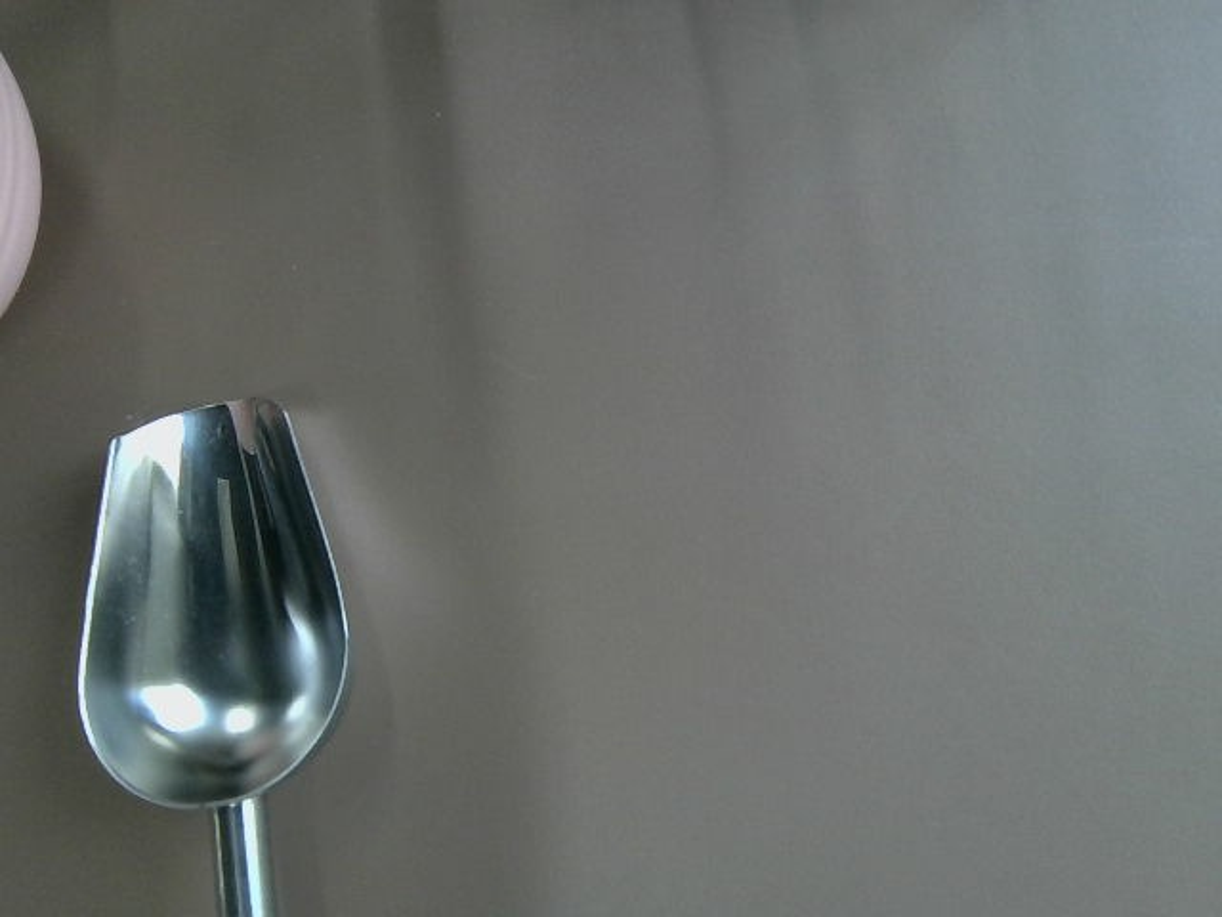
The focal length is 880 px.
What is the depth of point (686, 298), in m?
0.348
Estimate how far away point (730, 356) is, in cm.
34.7
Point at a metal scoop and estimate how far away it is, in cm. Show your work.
Pixel: (214, 648)
Opposite edges: (82, 640), (344, 668)
Size in the image = √((344 − 82)² + (668 − 640)²) = 263 px
Real size ≈ 9.6 cm
Distance = focal length × real size / size in the image = 880 × 9.6 / 263 = 32.1 cm
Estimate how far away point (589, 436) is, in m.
0.347
